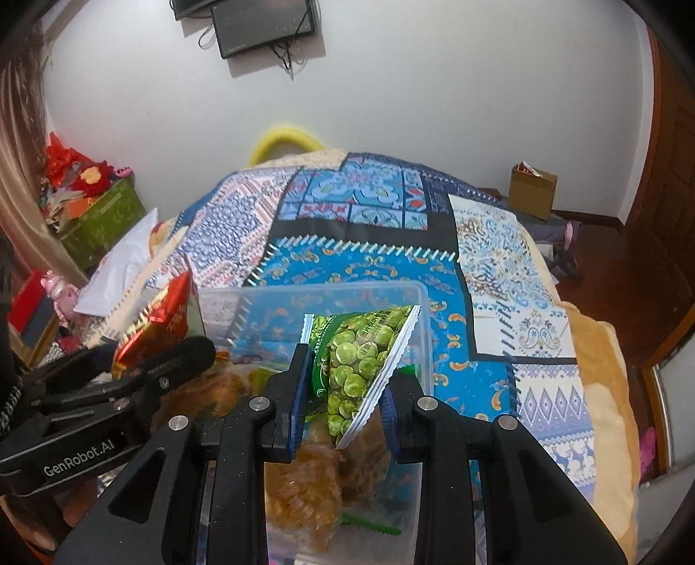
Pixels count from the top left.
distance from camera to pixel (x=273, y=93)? Along the camera's viewing axis, pixel (x=273, y=93) is 89.7 centimeters out.
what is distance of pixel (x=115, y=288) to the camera The camera is separated from pixel (x=115, y=288) by 60.8 centimeters.
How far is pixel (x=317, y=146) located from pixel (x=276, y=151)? The segment joining pixel (x=317, y=146) and pixel (x=276, y=151) has a length of 19.0 centimeters.
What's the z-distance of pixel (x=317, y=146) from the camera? From where the picture was taken, pixel (x=317, y=146) is about 107.1 centimeters away.
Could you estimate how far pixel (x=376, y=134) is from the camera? The camera sees pixel (x=376, y=134) at a depth of 102.5 centimeters.
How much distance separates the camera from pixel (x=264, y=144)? In this image, the depth of pixel (x=264, y=144) is roughly 105.8 centimeters.
